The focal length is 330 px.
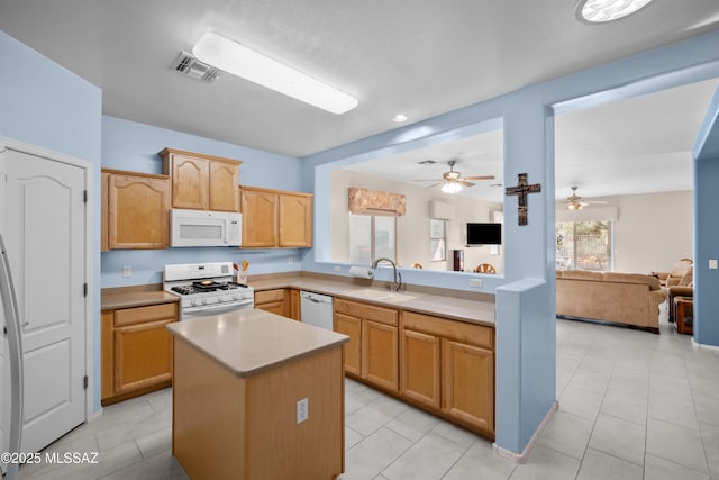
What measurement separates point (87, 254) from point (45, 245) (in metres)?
0.30

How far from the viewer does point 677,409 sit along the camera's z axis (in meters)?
2.70

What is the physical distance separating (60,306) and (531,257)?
11.3ft

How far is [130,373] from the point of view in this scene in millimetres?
2809

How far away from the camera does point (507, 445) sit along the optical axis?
6.95 feet

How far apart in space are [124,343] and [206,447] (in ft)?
5.25

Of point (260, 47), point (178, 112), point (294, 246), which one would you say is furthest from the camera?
point (294, 246)

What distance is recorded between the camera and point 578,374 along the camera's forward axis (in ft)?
11.1

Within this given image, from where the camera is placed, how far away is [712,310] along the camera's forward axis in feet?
13.2

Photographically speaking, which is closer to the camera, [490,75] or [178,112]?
[490,75]

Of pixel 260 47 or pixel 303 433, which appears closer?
pixel 303 433

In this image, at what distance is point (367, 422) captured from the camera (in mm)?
2535

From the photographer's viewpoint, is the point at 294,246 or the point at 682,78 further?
the point at 294,246

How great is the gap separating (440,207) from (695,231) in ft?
13.9

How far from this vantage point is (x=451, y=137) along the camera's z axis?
10.8 ft

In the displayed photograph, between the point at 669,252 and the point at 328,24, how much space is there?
10.2 m

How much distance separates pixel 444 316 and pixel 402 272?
1133mm

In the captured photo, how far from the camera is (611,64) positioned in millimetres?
2223

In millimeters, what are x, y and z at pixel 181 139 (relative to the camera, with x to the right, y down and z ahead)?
(-1991, -1118, 3705)

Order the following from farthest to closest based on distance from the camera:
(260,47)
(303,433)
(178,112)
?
(178,112)
(260,47)
(303,433)

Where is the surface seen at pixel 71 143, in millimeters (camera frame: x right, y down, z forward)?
(-2092, -702, 2406)

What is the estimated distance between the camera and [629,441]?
2283mm

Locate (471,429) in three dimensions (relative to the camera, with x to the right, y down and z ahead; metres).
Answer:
(0.81, 1.37, 2.39)
